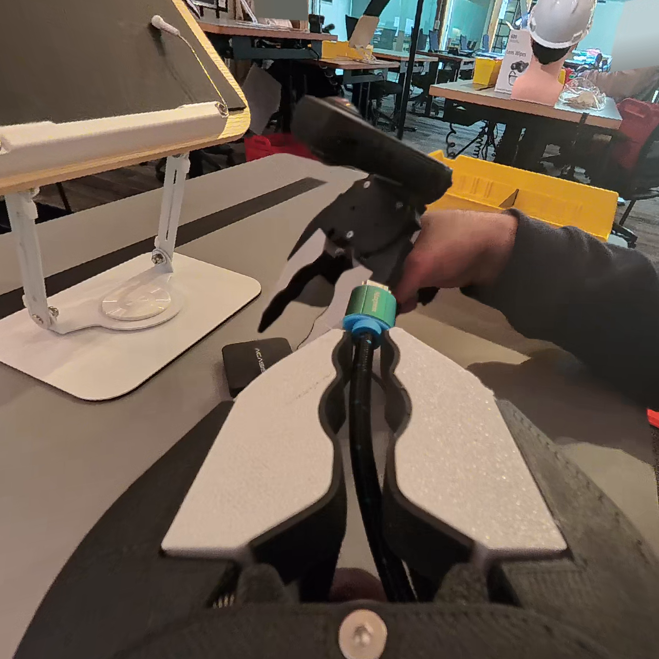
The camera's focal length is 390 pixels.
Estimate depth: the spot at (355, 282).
11.4 inches

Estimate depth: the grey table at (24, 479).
10.6 inches

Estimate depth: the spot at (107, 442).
11.6 inches

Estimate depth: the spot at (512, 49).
67.8 inches

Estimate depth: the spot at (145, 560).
2.4 inches

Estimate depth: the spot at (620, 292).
12.0 inches

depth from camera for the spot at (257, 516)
2.6 inches

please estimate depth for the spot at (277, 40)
107.8 inches

